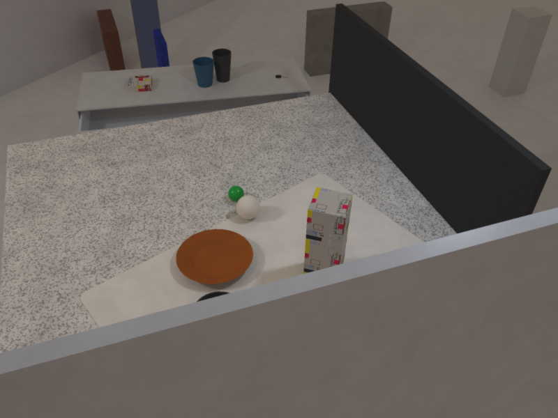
1. Estimate depth: the box at (326, 229). Reply in plain English.
Somewhere near 0.985m.
2. Compute the depth of pixel (215, 235) in camera coordinates. Reply in plain English.
About 1.190m.
3. Report the depth value at the ball at (236, 193). Reply in plain English.
It's about 1.280m away.
4. Looking at this photo, is the plate at (214, 256) farther from the camera than pixel (314, 404)? Yes or no?
yes
